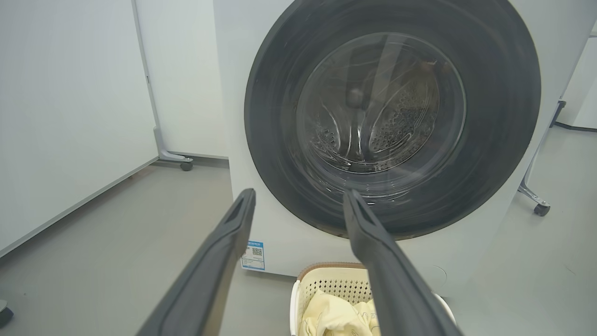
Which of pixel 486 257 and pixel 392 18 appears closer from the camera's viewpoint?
pixel 392 18

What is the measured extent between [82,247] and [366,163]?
2.968ft

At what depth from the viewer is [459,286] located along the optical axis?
0.55m

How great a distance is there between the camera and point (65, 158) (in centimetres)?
73.5

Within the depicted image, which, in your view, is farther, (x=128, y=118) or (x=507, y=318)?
(x=128, y=118)

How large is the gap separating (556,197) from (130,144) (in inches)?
78.67

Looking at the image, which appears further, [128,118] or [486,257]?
[128,118]

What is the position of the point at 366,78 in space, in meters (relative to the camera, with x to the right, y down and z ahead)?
(0.126, -0.156, 0.423)

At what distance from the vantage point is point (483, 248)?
1.627 ft

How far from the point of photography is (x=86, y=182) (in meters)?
0.82

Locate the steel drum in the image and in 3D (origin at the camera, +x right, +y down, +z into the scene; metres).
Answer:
(401, 126), at (0.209, -0.073, 0.464)

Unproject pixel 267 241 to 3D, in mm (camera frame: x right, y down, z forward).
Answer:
(-77, 195, 576)

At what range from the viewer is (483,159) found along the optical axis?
1.260 ft

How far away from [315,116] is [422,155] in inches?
9.00

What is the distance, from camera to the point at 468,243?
1.630ft

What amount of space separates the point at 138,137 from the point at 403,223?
3.607 ft

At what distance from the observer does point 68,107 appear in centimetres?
71.9

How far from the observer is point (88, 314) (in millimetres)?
530
